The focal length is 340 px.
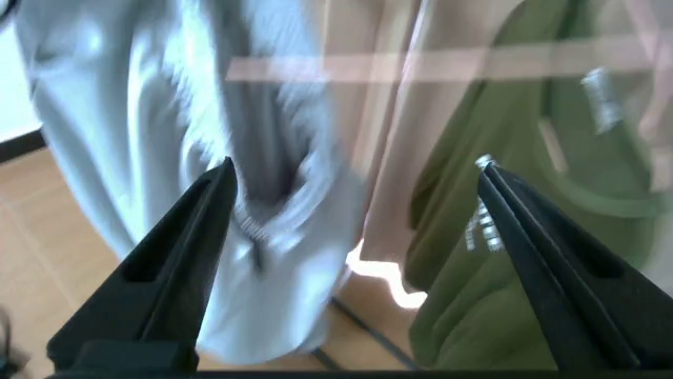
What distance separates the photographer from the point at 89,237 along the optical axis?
4.075ft
